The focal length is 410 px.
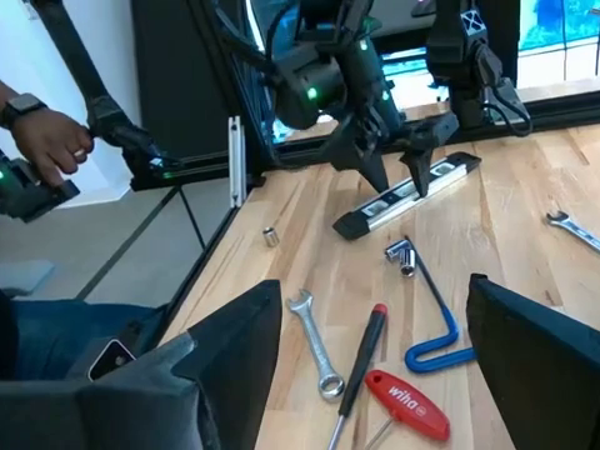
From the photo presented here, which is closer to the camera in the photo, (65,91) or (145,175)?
(145,175)

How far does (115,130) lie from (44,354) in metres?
0.398

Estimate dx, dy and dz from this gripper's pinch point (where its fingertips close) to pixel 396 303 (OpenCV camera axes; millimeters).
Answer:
(75, 58, 285)

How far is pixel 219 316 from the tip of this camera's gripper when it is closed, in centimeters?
4.5

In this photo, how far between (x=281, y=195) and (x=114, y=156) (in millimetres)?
2514

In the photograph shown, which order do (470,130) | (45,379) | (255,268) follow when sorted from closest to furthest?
1. (255,268)
2. (470,130)
3. (45,379)

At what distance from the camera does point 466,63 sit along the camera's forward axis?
1.759ft

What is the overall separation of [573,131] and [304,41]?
1.336ft

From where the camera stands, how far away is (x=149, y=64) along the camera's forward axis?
261.1cm

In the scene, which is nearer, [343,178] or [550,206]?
[550,206]

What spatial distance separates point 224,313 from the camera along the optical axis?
0.277 ft

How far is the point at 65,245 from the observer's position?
8.254 ft

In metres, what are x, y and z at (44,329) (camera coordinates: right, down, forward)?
(-0.446, 0.183, 0.749)

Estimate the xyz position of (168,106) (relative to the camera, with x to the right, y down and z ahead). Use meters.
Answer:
(-0.838, -0.758, 2.680)

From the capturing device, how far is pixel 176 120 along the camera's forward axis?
2.696 metres

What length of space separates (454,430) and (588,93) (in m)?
0.587

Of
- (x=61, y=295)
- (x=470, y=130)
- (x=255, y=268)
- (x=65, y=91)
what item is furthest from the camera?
(x=65, y=91)

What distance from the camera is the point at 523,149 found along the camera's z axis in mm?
544

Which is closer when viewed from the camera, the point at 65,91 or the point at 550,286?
the point at 550,286

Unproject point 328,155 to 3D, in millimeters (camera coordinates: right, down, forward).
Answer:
(33, -78, 456)

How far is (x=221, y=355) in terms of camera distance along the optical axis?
0.222 ft

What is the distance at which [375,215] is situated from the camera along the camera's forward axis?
1.636ft

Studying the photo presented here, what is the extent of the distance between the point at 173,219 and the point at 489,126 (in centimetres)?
208.1

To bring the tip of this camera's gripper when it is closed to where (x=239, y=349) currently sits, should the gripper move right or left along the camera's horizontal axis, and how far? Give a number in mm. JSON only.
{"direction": "left", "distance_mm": 32}

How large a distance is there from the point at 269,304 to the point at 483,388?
275 millimetres

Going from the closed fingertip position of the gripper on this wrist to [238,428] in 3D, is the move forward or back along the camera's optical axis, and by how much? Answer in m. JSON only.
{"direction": "back", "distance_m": 0.032}

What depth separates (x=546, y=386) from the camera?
67 mm
